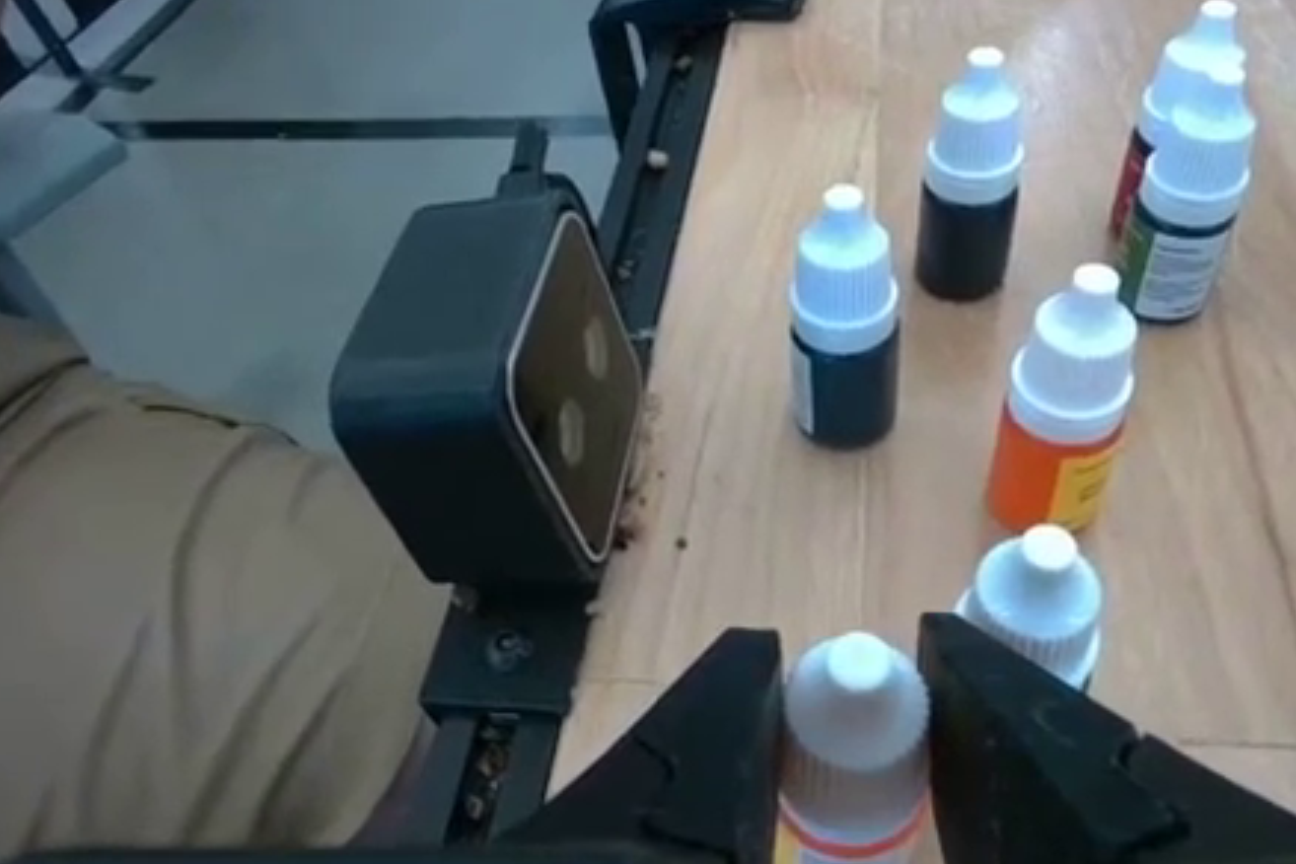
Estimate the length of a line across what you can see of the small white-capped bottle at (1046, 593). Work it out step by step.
Physical size ~ 1.5 cm
Opposite edges: (987, 557), (1100, 627)
Size in the image = sqrt((1100 - 987)**2 + (627 - 557)**2) = 133 px
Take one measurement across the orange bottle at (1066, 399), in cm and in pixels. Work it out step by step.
Physical size ~ 1.7 cm
Opposite edges: (1010, 387), (1126, 413)
Size in the image = sqrt((1126 - 1010)**2 + (413 - 387)**2) = 119 px
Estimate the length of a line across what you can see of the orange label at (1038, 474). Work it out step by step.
Physical size ~ 1.8 cm
Opposite edges: (991, 465), (1104, 488)
Size in the image = sqrt((1104 - 991)**2 + (488 - 465)**2) = 115 px
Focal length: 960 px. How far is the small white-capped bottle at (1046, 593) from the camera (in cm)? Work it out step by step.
Distance from the camera = focal length * physical size / size in the image = 960 * 1.5 / 133 = 10.8 cm
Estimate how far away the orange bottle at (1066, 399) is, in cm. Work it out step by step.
Distance from the camera = focal length * physical size / size in the image = 960 * 1.7 / 119 = 13.7 cm
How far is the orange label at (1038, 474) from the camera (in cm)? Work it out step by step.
Distance from the camera = focal length * physical size / size in the image = 960 * 1.8 / 115 = 15.0 cm
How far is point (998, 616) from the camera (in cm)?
10.9
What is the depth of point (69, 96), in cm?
203.4
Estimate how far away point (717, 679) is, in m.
0.087
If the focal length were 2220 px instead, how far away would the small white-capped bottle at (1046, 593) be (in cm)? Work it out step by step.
Distance from the camera = focal length * physical size / size in the image = 2220 * 1.5 / 133 = 25.0 cm
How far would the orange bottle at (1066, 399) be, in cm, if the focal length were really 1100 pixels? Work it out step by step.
Distance from the camera = focal length * physical size / size in the image = 1100 * 1.7 / 119 = 15.7 cm
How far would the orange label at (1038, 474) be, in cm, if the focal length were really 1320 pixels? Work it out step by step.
Distance from the camera = focal length * physical size / size in the image = 1320 * 1.8 / 115 = 20.7 cm
